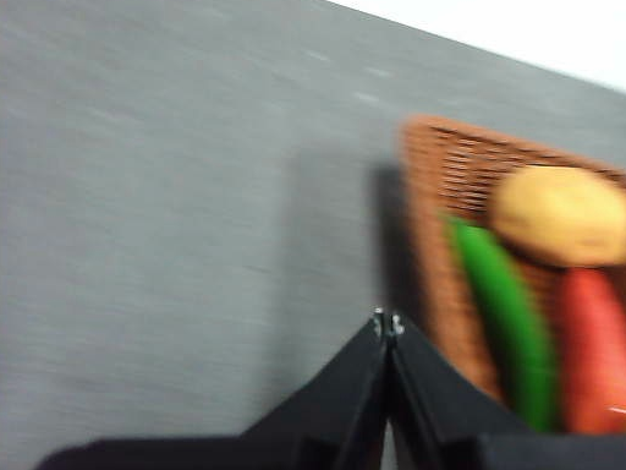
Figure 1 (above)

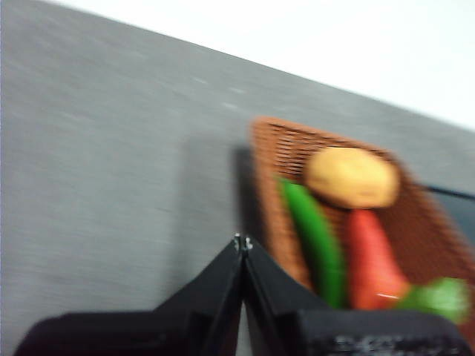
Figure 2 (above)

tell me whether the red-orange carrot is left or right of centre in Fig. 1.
Right.
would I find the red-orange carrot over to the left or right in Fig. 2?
Right.
